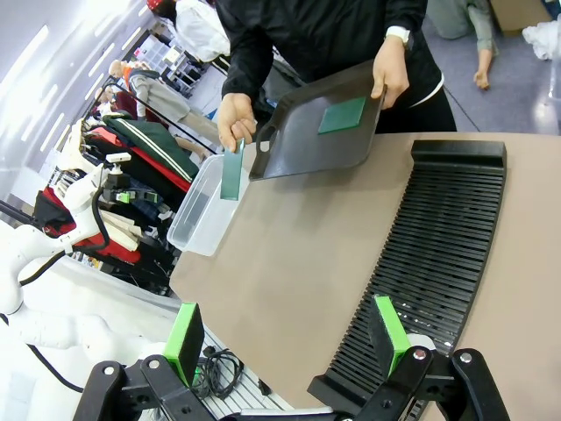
From the camera, how far is pixel x=199, y=56?
230.9 centimeters.

From the camera, how far is pixel x=448, y=141?
48.8 centimeters.

From the camera, how far is pixel x=111, y=71?
285.1 centimeters.

From the camera, how far is pixel x=306, y=117?
77.3 centimeters.

From the camera, how far is pixel x=321, y=174?
76.9 centimeters.

From the camera, how far is pixel x=43, y=26?
250.2 centimeters.

Guess how far pixel x=366, y=244 is from the lens.
57.9 centimeters.

